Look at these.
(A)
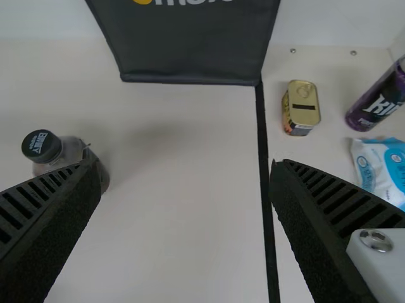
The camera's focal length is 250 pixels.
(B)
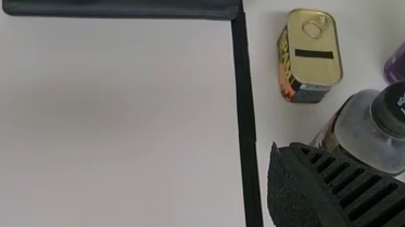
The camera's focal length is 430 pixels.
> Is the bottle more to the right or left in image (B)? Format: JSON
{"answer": "right"}
